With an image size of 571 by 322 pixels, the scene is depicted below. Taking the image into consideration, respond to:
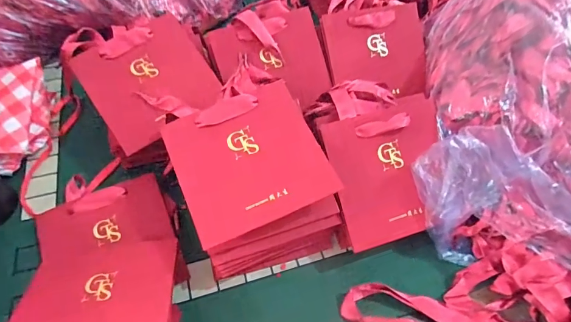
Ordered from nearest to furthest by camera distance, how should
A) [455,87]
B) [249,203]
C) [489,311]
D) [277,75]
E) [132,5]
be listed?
[249,203]
[489,311]
[455,87]
[277,75]
[132,5]

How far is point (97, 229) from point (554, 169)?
0.49 meters

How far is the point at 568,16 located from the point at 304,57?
1.001 feet

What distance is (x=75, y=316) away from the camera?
0.32m

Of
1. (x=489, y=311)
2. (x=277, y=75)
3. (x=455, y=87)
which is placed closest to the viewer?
(x=489, y=311)

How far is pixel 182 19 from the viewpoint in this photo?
605mm

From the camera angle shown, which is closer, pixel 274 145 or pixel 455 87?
pixel 274 145

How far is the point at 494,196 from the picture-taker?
37.3 centimetres

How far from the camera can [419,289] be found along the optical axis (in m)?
0.44

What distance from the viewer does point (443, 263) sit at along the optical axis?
426 millimetres

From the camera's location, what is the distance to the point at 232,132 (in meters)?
0.37

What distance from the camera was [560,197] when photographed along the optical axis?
0.35 metres

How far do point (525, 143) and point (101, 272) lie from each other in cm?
45.3

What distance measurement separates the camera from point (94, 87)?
42.6 cm

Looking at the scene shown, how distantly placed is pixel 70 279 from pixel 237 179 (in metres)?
0.19

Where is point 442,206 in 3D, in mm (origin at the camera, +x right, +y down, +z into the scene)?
(169, 49, 391)

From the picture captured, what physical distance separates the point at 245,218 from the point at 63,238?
0.742 ft

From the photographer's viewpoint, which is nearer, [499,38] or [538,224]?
[538,224]

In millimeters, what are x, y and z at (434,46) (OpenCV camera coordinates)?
(203, -156, 494)

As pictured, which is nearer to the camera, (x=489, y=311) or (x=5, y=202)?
(x=489, y=311)

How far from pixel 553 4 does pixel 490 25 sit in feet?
0.23

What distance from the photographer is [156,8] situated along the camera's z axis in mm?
571

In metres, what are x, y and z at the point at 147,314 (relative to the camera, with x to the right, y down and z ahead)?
(-0.123, 0.137, 0.323)
